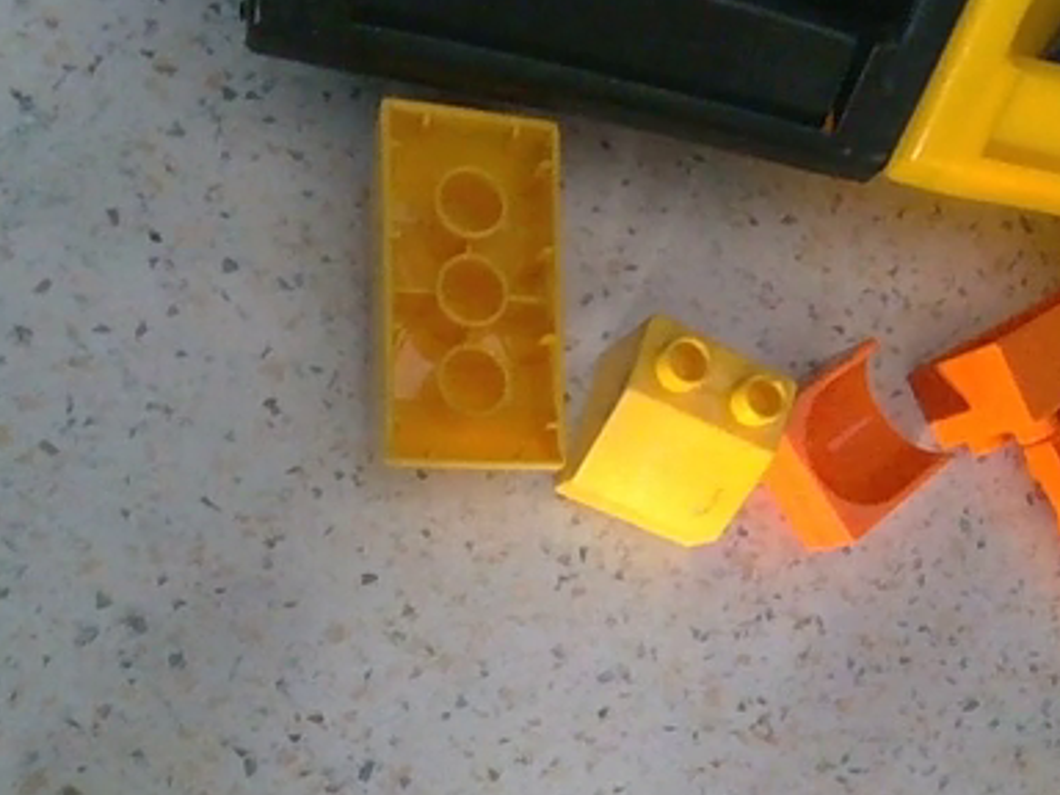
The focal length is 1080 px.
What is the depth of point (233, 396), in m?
0.192
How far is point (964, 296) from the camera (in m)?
0.257
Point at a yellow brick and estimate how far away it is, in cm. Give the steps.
Position in the image: (685, 418)
Opposite edges: (589, 396), (765, 468)
Apparent span = √((765 - 589)² + (468 - 396)²) = 190 px
Physical span ≈ 3.6 cm
Depth = focal length × physical span / apparent span = 1080 × 3.6 / 190 = 20.5 cm
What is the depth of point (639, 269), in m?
0.225
